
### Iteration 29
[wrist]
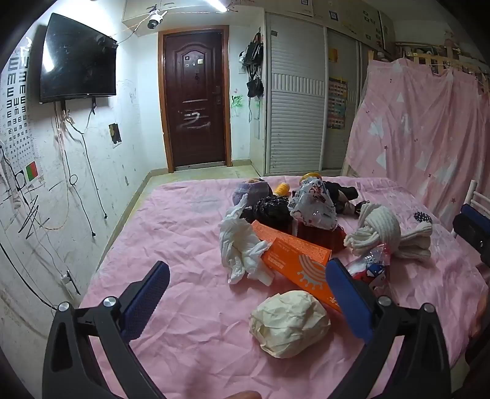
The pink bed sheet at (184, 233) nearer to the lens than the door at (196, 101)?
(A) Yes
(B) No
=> (A)
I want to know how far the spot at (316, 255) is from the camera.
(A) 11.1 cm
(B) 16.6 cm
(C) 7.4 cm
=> (B)

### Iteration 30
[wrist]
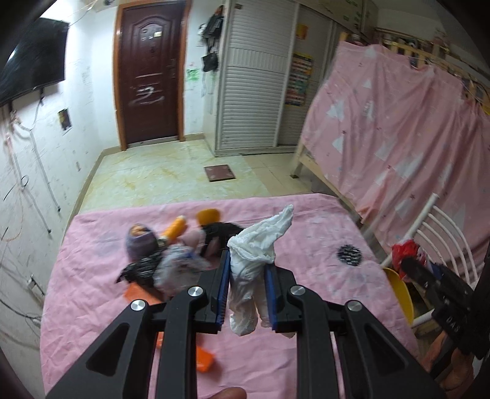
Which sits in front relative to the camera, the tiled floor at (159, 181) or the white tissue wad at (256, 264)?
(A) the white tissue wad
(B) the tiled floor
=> (A)
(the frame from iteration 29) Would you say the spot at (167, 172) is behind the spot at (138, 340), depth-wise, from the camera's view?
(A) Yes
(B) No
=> (A)
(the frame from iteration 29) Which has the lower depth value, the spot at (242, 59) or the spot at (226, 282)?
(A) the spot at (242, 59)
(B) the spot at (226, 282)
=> (B)
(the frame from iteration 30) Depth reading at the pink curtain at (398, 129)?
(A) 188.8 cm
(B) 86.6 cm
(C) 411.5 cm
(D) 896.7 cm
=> (B)
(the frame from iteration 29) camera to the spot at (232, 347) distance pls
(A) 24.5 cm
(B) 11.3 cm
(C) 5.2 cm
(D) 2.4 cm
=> (B)
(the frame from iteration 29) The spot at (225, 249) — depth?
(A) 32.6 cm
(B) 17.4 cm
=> (B)
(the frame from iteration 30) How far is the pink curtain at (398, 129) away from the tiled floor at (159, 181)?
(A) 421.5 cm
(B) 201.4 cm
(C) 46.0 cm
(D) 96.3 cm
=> (B)
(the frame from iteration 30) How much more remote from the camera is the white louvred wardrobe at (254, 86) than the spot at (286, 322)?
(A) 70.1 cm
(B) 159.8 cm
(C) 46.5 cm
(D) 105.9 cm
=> (B)
